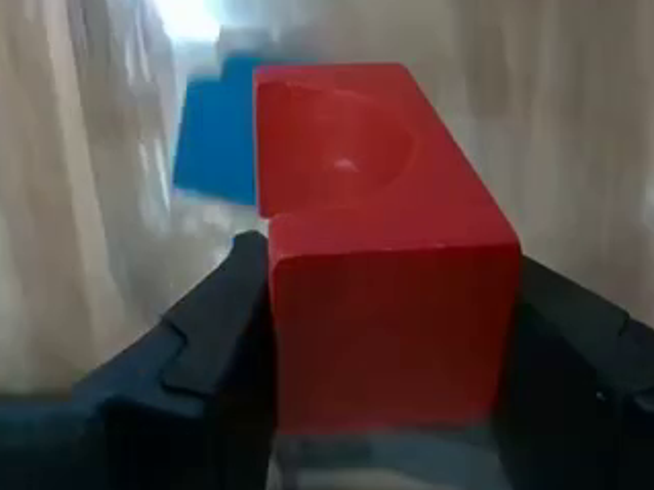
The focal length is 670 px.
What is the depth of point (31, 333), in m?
0.251
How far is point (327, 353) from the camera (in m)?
0.081
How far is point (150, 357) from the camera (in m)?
0.066
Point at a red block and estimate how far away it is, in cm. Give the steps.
Pixel: (394, 242)
Endpoints: (272, 252), (515, 234)
Size in pixels = √((515 − 272)² + (252 − 234)²) = 244 px
Actual size ≈ 2.9 cm
Distance = focal length × actual size ÷ size in pixels = 670 × 2.9 ÷ 244 = 8.0 cm
